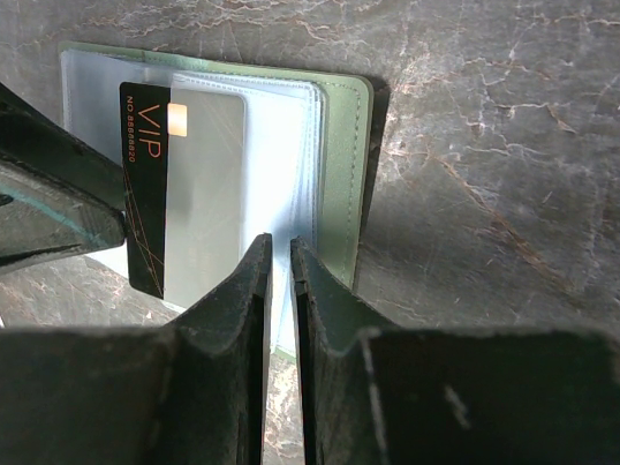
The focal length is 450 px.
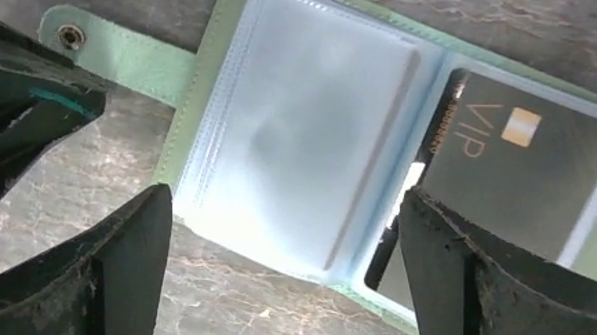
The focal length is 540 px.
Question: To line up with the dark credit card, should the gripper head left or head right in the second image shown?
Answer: right

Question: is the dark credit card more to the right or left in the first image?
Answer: left

